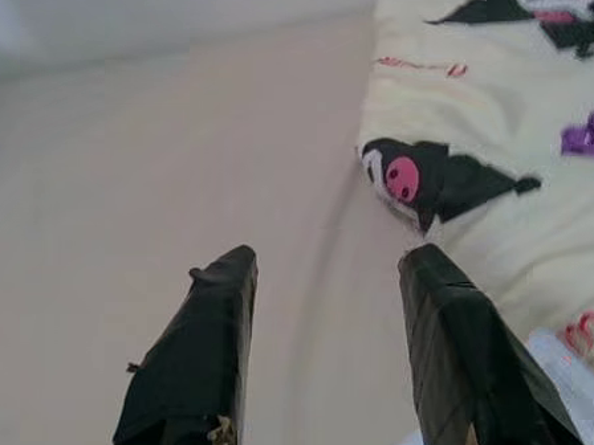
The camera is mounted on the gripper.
Operator: The spot at pixel (483, 156) nearer to the lens than the spot at pixel (359, 154)? (Y/N)
Robot: Y
Operator: Given the spot at pixel (220, 52) and the spot at pixel (334, 327), return the one closer to the camera.
Robot: spot at pixel (334, 327)
Operator: How far back from the spot at pixel (542, 347) is the spot at pixel (464, 81) along the optical axis in cm? Digits only.
Robot: 20.4
